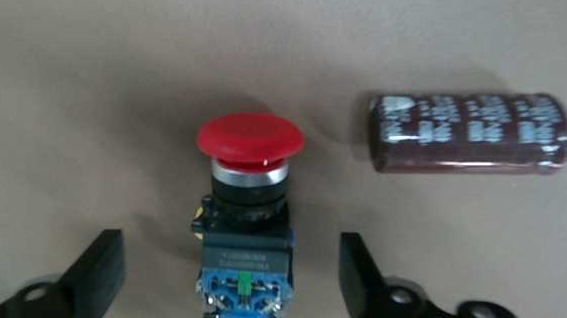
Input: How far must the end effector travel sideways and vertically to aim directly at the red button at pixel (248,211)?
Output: 0.6 cm right, 2.3 cm up.
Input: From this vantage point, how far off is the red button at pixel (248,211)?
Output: About 14.0 cm.
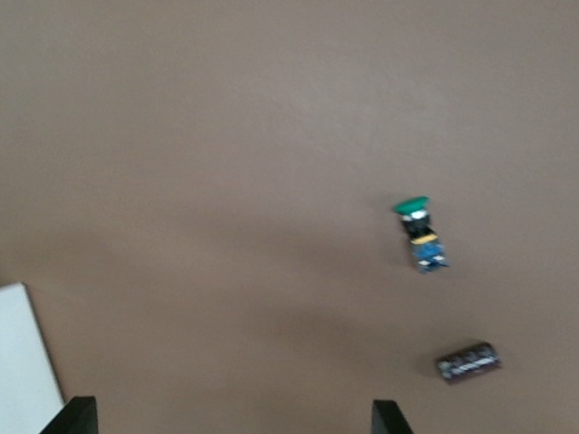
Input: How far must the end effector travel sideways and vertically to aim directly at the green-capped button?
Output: 17.3 cm right, 2.8 cm up.
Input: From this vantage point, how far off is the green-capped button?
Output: About 50.3 cm.
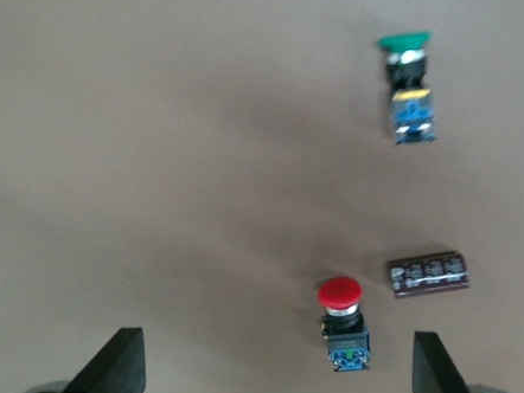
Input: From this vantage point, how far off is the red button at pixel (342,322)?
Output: About 39.0 cm.
